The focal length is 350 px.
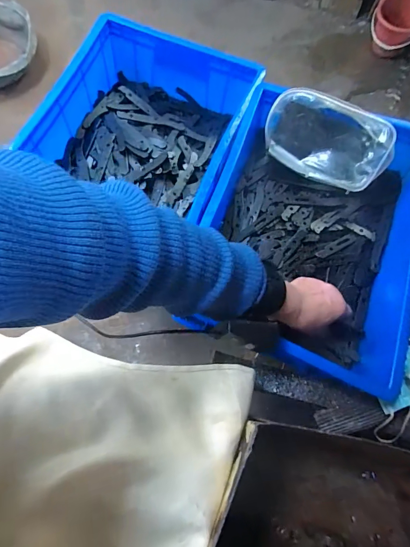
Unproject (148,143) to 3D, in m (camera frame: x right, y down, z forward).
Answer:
(-0.099, -0.228, 0.611)

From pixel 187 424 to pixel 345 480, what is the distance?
10.56 inches

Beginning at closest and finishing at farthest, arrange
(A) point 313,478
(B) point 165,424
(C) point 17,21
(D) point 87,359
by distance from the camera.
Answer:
(B) point 165,424 < (D) point 87,359 < (A) point 313,478 < (C) point 17,21

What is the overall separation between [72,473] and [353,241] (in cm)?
50.4

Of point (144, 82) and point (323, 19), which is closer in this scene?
point (144, 82)

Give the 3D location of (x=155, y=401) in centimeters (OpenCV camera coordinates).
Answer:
(-5.3, 13.6, 37.0)

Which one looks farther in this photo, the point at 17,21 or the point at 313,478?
the point at 17,21

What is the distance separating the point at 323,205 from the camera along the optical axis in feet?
1.933

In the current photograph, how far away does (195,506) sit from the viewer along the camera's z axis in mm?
309

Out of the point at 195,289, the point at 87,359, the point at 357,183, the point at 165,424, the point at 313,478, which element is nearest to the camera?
the point at 195,289

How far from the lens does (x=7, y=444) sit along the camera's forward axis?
31.1cm

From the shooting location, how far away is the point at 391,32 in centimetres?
154.0

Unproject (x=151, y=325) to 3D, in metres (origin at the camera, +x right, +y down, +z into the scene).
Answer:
(-0.188, 0.182, 1.217)

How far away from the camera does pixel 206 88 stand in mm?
671

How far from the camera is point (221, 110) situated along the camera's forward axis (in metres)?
0.696

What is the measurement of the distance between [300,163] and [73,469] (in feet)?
1.722

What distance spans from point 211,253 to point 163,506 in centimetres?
22.9

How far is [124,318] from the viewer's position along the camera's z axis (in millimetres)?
1223

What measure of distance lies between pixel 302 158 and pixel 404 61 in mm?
1465

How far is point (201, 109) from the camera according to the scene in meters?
0.697

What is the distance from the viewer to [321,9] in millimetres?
1713

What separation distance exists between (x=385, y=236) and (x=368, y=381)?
26.2 cm

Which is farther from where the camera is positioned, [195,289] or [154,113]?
[154,113]
